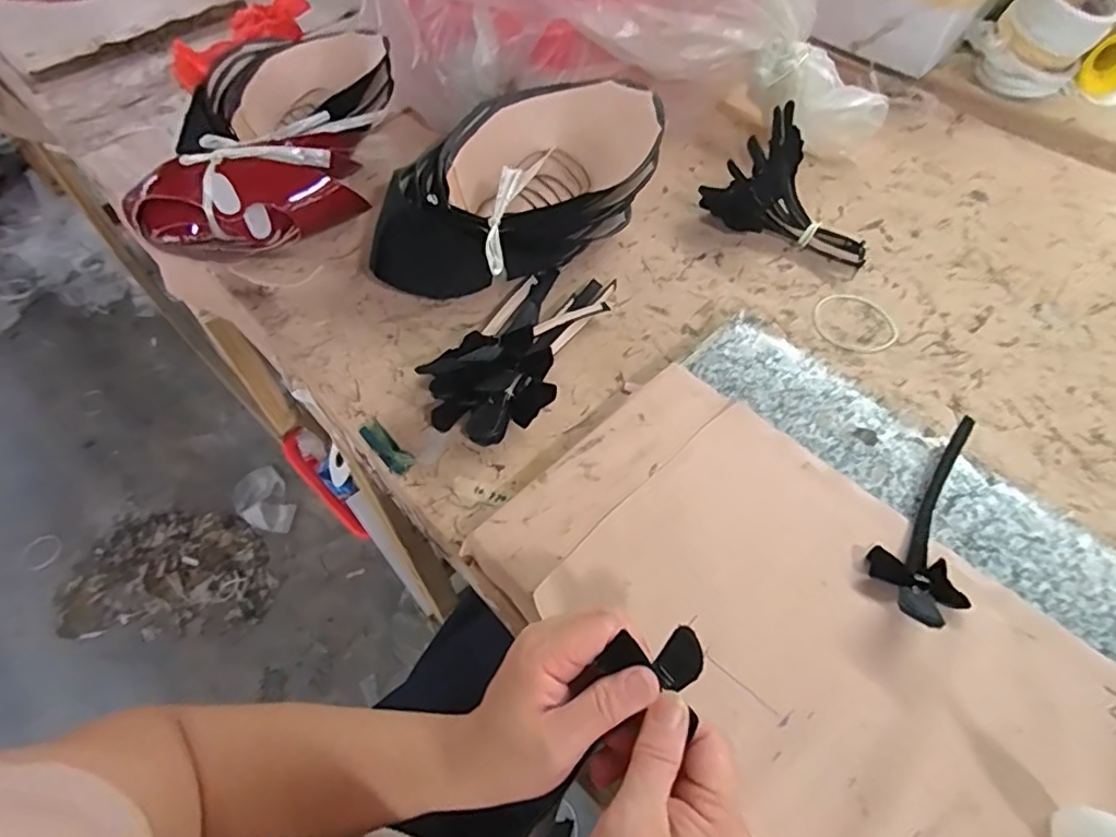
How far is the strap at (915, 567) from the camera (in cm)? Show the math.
Opposite edges: (963, 416), (959, 609)
True span ≈ 12.5 cm
Apparent span = √((963 − 959)² + (609 − 416)²) = 193 px
Focal length ≈ 610 px
Depth = focal length × true span / apparent span = 610 × 12.5 / 193 = 39.5 cm
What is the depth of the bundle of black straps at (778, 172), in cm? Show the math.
Opposite edges: (775, 107), (856, 269)
True span ≈ 17.0 cm
Apparent span = √((856 − 775)² + (269 − 107)²) = 181 px
Depth = focal length × true span / apparent span = 610 × 17.0 / 181 = 57.3 cm
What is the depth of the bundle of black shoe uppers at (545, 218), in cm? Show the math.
Opposite edges: (374, 230), (661, 141)
True span ≈ 28.4 cm
Apparent span = √((661 − 374)² + (230 − 141)²) = 300 px
Depth = focal length × true span / apparent span = 610 × 28.4 / 300 = 57.7 cm
